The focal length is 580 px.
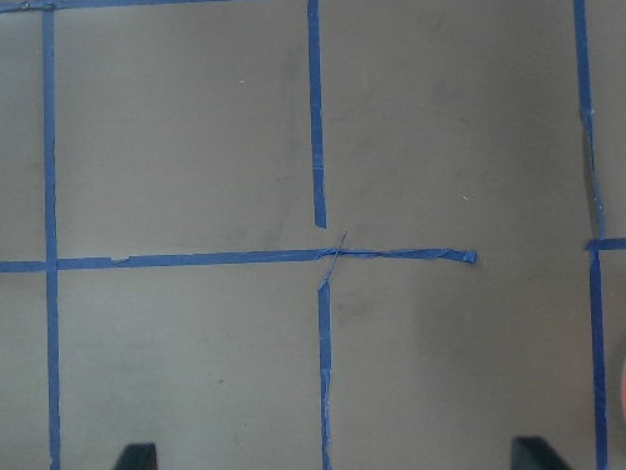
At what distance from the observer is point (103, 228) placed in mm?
517

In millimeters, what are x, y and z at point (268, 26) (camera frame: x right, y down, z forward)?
(-41, -188, 525)

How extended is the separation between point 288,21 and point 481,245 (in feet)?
0.867

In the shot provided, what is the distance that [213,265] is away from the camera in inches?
20.36

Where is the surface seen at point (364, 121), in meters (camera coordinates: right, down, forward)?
(0.045, -0.101, 0.523)

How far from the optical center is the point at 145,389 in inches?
20.19

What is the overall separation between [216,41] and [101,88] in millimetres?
113

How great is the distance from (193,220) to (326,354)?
0.169 metres

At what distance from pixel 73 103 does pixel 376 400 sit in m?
0.383

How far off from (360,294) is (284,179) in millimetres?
123

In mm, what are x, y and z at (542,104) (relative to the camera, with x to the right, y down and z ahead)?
(203, -115, 524)

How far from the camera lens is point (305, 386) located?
20.24 inches

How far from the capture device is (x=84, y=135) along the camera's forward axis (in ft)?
1.706

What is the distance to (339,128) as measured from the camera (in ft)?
1.713

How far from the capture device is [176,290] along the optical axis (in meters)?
0.516

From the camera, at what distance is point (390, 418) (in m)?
0.514

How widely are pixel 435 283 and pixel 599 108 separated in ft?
0.693

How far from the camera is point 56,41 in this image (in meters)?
0.523
